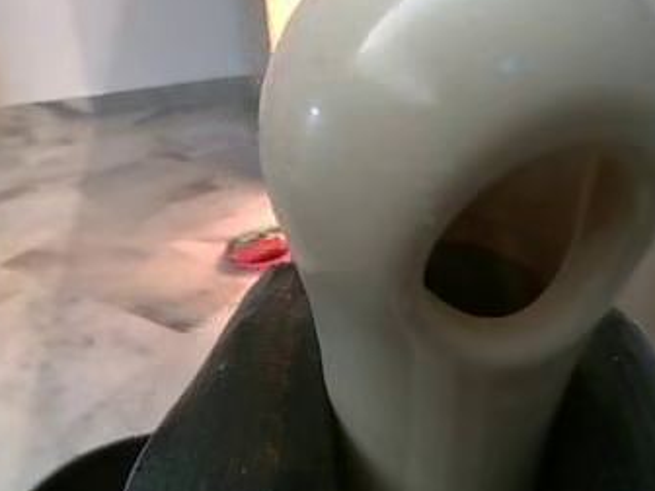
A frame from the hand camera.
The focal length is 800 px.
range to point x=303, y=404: 0.067 m
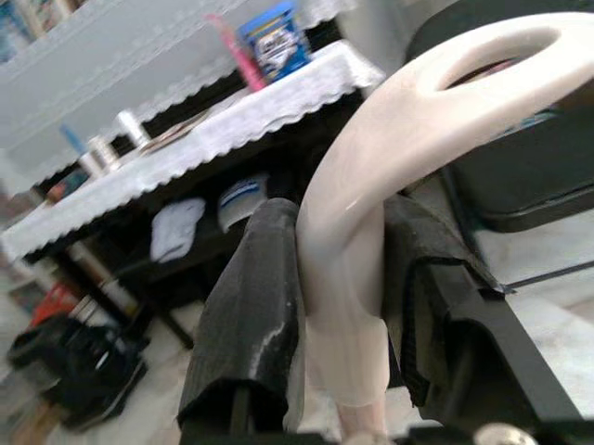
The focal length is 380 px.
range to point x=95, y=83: 1.320 m
